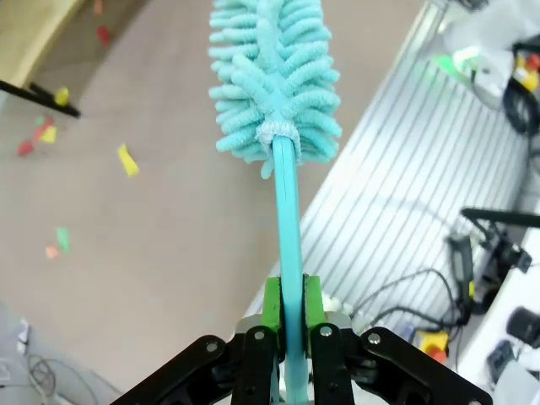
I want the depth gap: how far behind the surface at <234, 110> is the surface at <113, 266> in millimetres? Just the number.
287
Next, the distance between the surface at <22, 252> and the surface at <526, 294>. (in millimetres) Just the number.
1075
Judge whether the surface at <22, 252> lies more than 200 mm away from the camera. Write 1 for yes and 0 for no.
1
